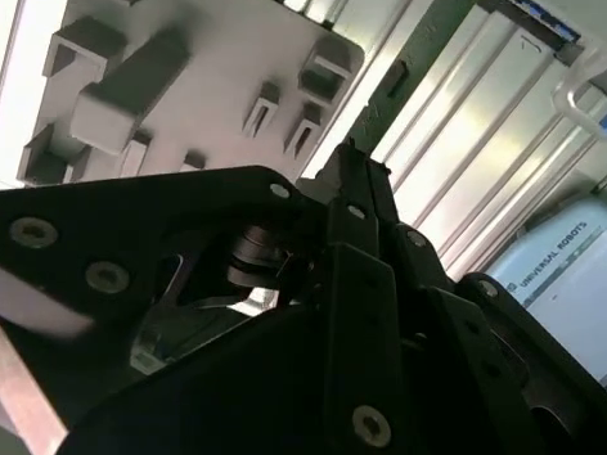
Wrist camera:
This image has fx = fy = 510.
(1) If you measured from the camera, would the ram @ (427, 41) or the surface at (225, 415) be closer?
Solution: the surface at (225, 415)
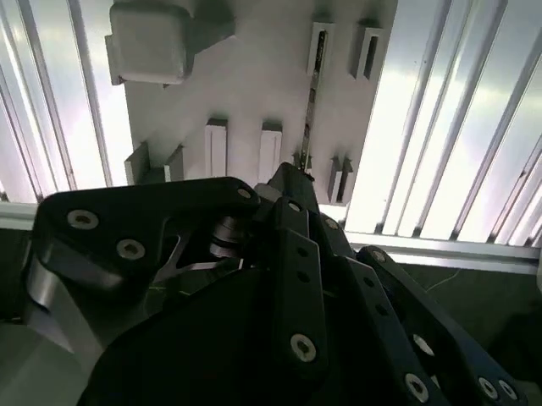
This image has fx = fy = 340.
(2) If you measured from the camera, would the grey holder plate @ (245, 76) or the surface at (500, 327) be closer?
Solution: the grey holder plate @ (245, 76)
